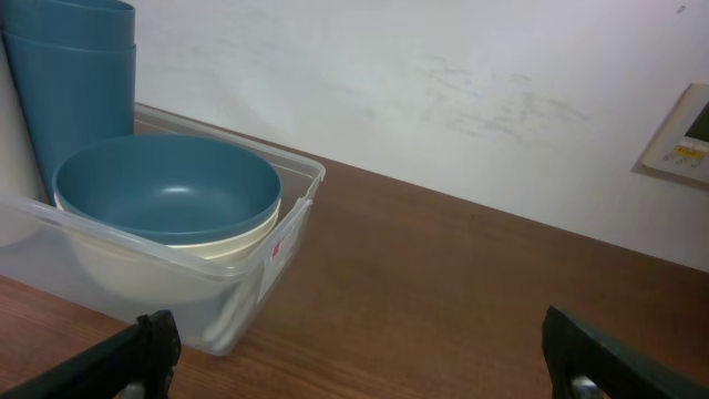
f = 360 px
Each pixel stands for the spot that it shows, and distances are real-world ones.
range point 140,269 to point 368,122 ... 0.45 m
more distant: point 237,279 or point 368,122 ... point 368,122
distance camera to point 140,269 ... 0.23 m
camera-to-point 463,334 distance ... 0.34 m
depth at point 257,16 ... 0.57 m
